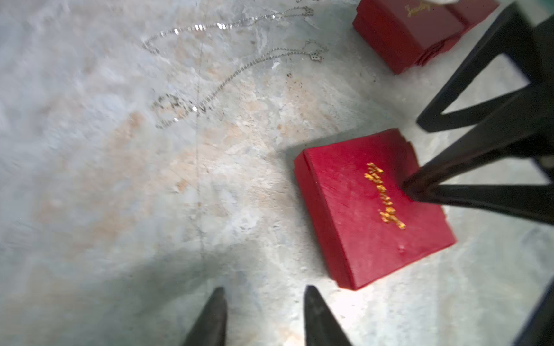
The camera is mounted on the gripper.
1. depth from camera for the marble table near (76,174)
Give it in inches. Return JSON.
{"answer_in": 5.4}
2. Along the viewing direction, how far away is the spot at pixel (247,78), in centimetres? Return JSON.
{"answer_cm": 19.9}
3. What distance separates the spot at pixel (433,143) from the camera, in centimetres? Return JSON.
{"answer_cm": 22.8}
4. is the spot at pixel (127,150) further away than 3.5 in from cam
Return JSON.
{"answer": true}
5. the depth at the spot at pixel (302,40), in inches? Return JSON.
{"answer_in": 9.2}
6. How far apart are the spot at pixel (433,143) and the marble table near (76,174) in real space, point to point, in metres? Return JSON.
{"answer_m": 0.307}
